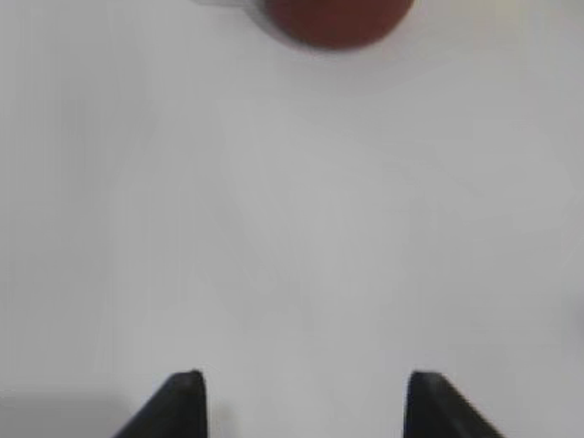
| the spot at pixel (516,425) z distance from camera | 26.9 centimetres. |
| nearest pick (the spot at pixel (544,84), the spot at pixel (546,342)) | The spot at pixel (546,342). |
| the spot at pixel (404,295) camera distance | 30.1 centimetres. |
